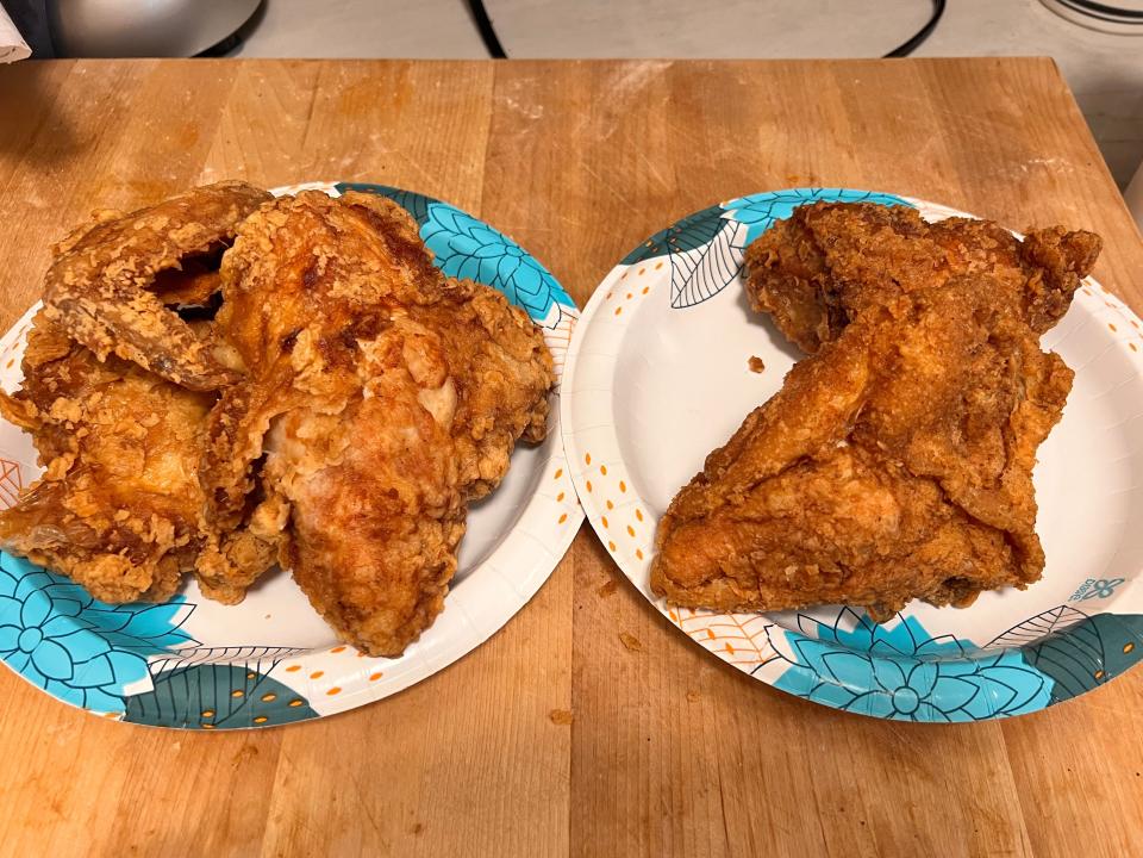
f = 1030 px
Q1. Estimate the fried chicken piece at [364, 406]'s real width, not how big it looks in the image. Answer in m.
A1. About 0.119m

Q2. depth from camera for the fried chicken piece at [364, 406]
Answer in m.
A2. About 0.348m

